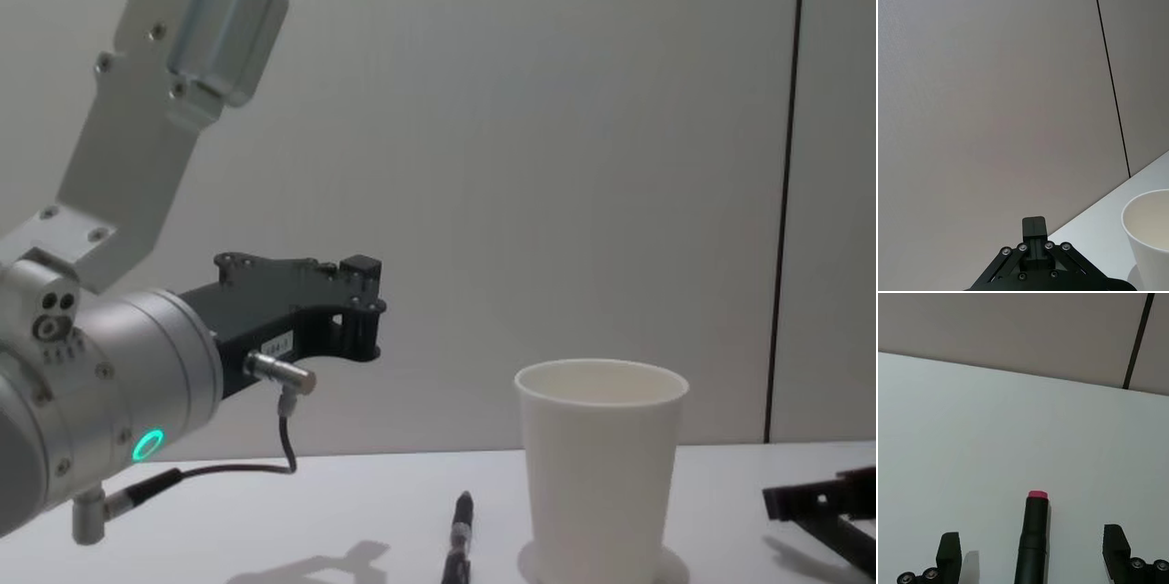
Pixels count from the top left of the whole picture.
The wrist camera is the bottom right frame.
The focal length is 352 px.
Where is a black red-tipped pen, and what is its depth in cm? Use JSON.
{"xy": [1034, 529], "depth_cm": 20.1}
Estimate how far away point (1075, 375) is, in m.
0.29
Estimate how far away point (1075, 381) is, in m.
0.29
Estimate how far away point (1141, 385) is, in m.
0.28
